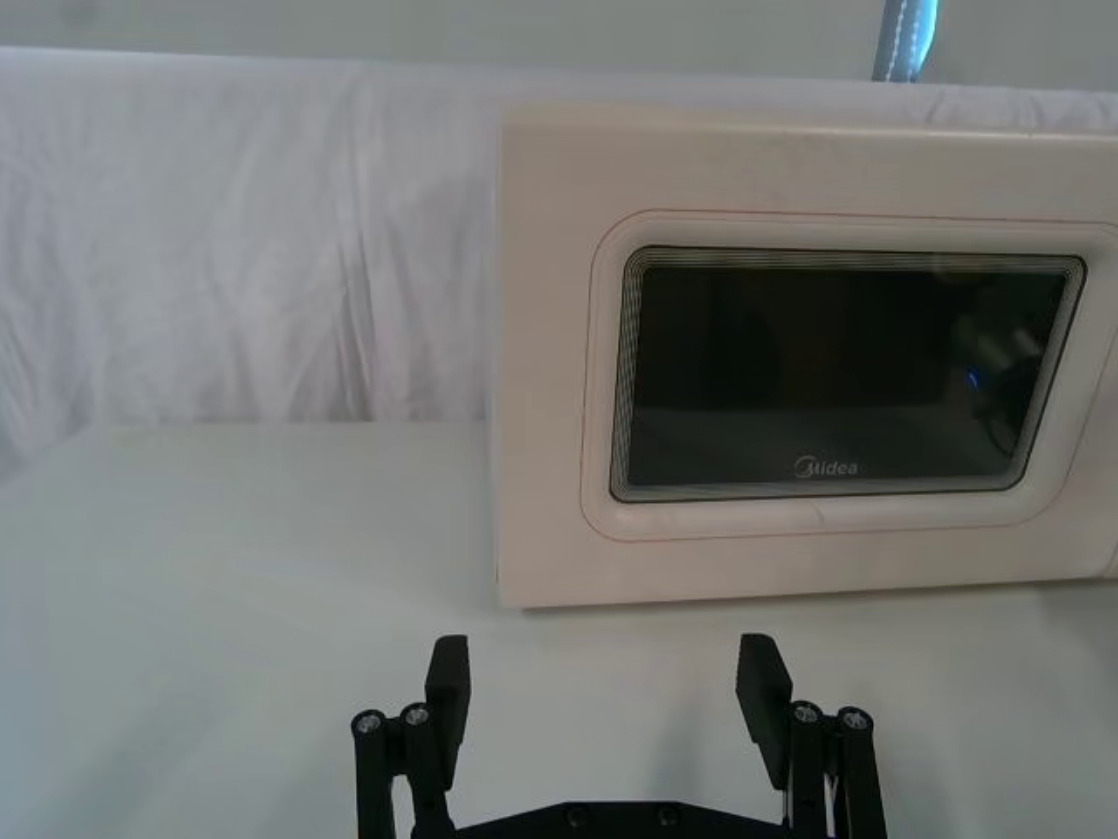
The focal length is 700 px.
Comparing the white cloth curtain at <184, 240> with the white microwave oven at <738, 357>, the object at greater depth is the white cloth curtain.
